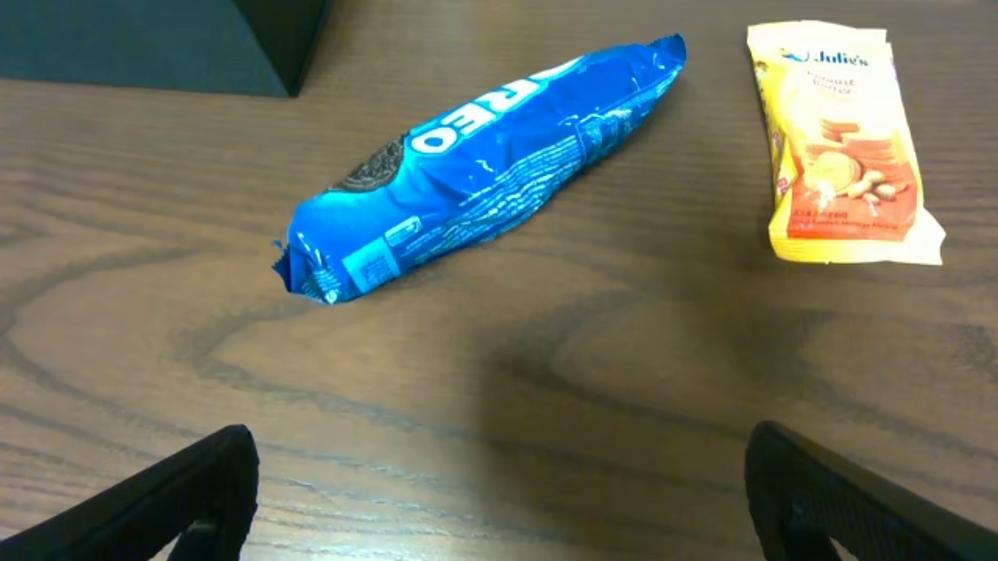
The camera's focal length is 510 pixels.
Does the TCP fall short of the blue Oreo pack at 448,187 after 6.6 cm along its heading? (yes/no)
yes
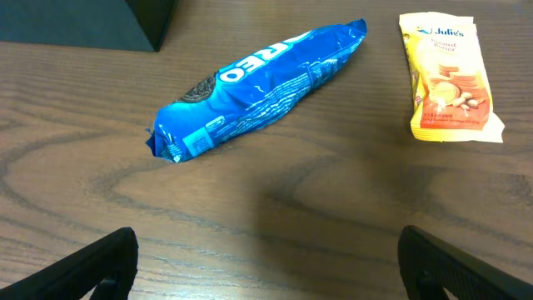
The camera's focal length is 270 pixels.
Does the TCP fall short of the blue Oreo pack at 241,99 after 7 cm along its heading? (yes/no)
yes
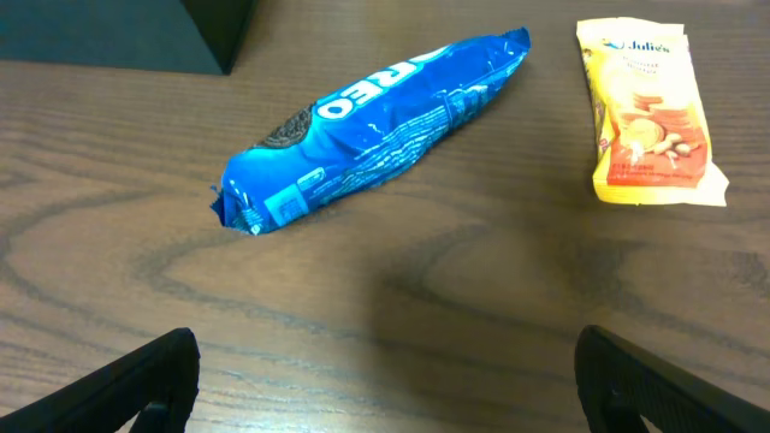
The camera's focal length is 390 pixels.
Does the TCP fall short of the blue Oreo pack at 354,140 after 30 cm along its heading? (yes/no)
no
